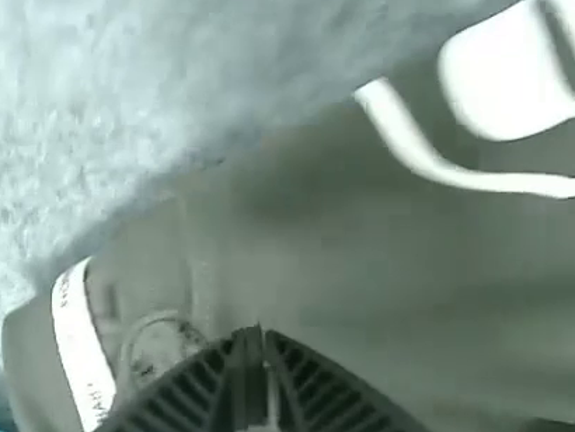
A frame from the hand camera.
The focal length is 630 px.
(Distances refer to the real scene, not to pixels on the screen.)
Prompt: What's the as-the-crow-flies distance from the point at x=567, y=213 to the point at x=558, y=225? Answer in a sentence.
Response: It's about 0.003 metres.

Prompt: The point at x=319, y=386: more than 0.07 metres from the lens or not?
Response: Yep.

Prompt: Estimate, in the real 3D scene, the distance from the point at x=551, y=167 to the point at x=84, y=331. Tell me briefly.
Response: ~0.123 metres

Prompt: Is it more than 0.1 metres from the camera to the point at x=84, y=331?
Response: Yep.

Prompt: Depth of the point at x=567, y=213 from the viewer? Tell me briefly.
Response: 0.161 metres from the camera.

